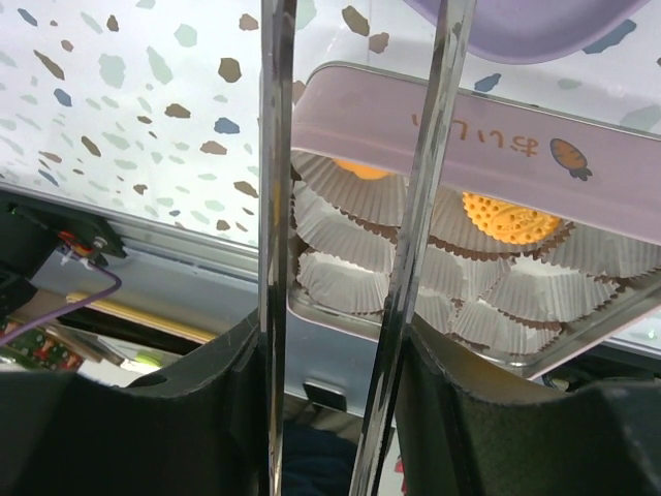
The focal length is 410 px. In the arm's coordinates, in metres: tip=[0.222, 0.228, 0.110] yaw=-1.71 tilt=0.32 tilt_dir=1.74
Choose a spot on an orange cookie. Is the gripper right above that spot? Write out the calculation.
Orange cookie: pixel (512, 224)
Where the gripper would land: (397, 126)
Error right in the image ≈ 0.066 m
Error up in the image ≈ -0.021 m
Image right, in the arm's axes = (cos(yaw), sin(yaw)) = (cos(-1.71), sin(-1.71)) = (-0.139, -0.990)
Image up, in the arm's axes = (-sin(yaw), cos(yaw)) = (0.990, -0.139)
Move = error right × image right + error up × image up = 0.066 × (-0.139, -0.990) + (-0.021) × (0.990, -0.139) = (-0.030, -0.062) m
Target = tip + move = (0.222, 0.228) + (-0.030, -0.062) = (0.192, 0.166) m
Length of the move = √((-0.030)² + (-0.062)²) = 0.069 m
Lined up (within 0.02 m)? 0.069 ≥ 0.02, so no
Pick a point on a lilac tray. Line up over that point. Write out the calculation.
Lilac tray: pixel (512, 31)
Where the gripper would land: (397, 126)
Error right in the image ≈ 0.038 m
Error up in the image ≈ 0.058 m
Image right, in the arm's axes = (cos(yaw), sin(yaw)) = (cos(-1.71), sin(-1.71)) = (-0.139, -0.990)
Image up, in the arm's axes = (-sin(yaw), cos(yaw)) = (0.990, -0.139)
Move = error right × image right + error up × image up = 0.038 × (-0.139, -0.990) + 0.058 × (0.990, -0.139) = (0.052, -0.046) m
Target = tip + move = (0.222, 0.228) + (0.052, -0.046) = (0.274, 0.182) m
Length of the move = √(0.052² + (-0.046)²) = 0.069 m
Lined up before the move (within 0.02 m)? 0.069 ≥ 0.02, so no
